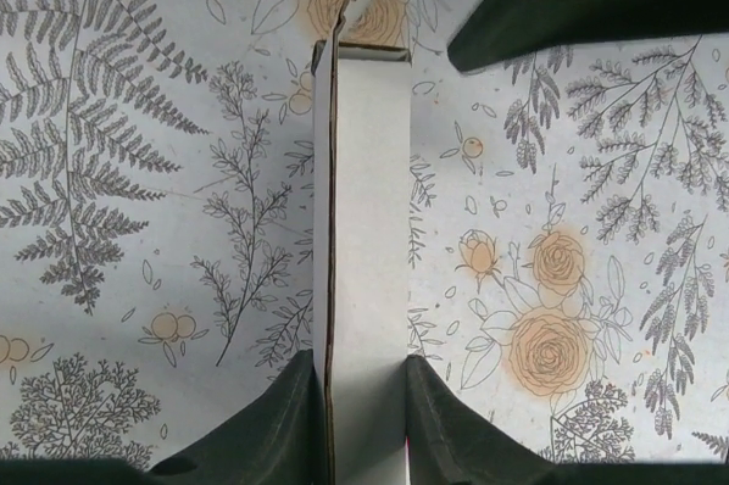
fingertips to the paper box at (361, 73) under 30 mm? Write 1 for yes and 0 for no. 0
